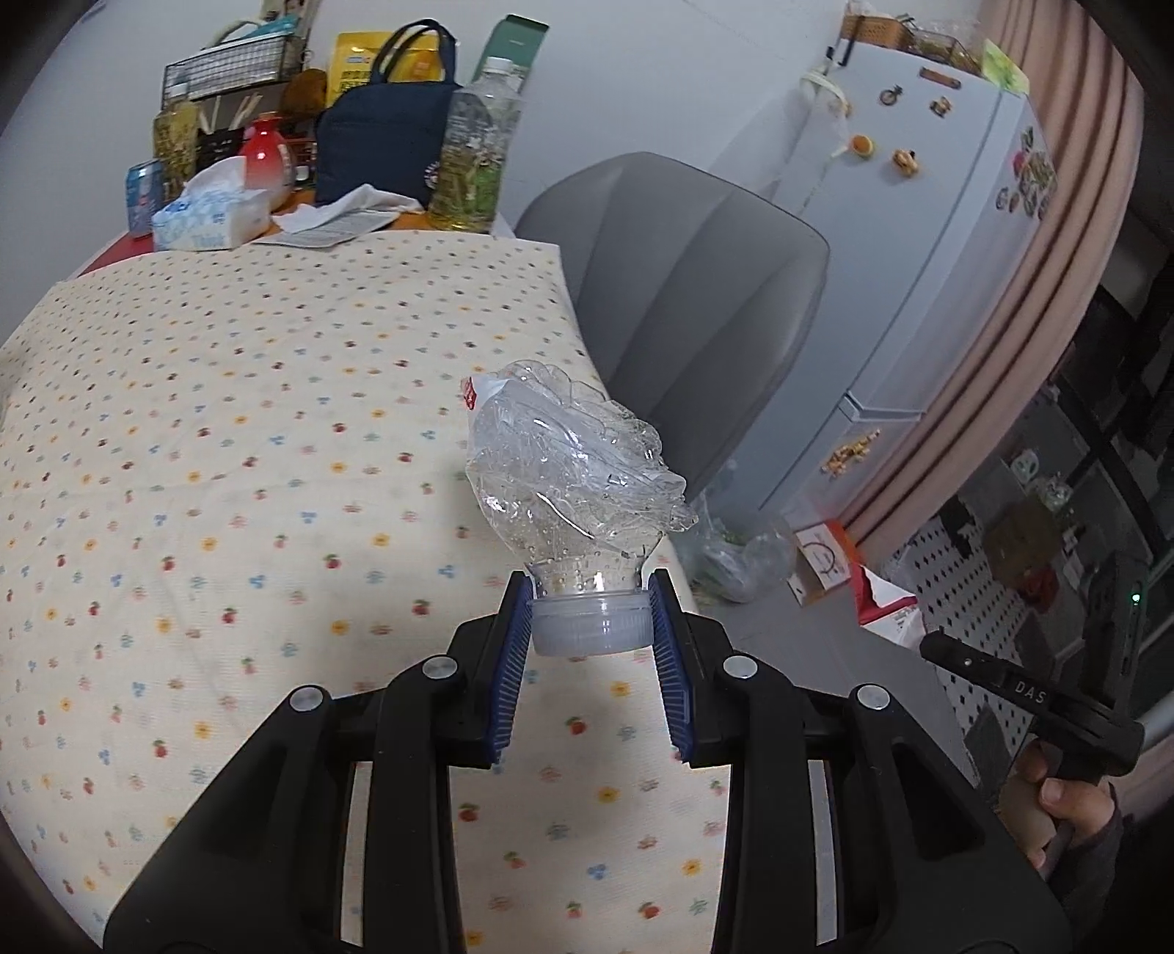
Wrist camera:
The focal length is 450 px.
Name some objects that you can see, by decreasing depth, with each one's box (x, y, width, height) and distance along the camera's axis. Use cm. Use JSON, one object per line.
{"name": "clear plastic bag", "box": [677, 494, 120, 109], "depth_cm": 100.2}
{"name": "gray chair", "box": [516, 153, 313, 346], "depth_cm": 57.4}
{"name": "dark blue bag", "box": [316, 19, 144, 188], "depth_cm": 41.5}
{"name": "plastic bottle", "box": [429, 57, 93, 176], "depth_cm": 38.7}

